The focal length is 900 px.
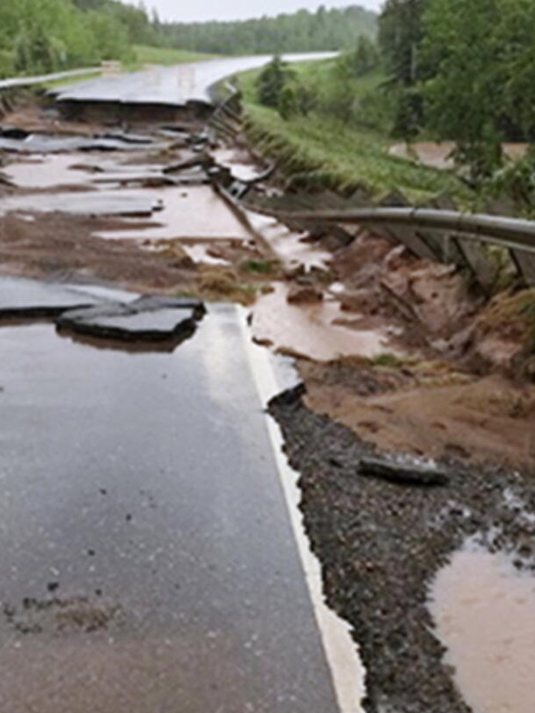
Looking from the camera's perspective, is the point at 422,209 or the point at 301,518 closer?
the point at 301,518

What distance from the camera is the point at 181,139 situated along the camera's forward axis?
2670 cm

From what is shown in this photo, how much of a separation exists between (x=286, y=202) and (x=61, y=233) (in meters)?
3.73

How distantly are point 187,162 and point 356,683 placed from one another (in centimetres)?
1886

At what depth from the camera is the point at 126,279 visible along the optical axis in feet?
27.2

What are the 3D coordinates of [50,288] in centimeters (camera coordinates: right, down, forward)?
(-175, -55, 748)

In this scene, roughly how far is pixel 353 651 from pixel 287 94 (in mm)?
39907

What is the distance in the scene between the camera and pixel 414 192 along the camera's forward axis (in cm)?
1418

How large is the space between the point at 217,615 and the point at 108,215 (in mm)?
10744

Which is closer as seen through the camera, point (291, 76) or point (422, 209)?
point (422, 209)

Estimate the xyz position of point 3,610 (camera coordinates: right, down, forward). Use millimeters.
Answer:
(-805, 778, 2834)

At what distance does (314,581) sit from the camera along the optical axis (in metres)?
3.02

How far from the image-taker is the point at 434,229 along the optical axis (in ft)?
27.5

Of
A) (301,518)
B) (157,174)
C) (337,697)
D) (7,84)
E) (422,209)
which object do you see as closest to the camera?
(337,697)

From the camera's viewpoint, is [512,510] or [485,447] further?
[485,447]

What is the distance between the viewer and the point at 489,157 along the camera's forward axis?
38.5 meters

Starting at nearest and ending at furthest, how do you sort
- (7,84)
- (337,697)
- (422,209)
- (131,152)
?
(337,697)
(422,209)
(131,152)
(7,84)

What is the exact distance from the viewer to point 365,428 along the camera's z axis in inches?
188

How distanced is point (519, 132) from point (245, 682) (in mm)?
58028

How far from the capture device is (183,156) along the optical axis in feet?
73.1

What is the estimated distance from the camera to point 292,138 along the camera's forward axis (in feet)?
78.7

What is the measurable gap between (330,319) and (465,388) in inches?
105

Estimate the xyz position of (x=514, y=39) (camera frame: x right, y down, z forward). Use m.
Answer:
(12.33, -15.82, 44.00)
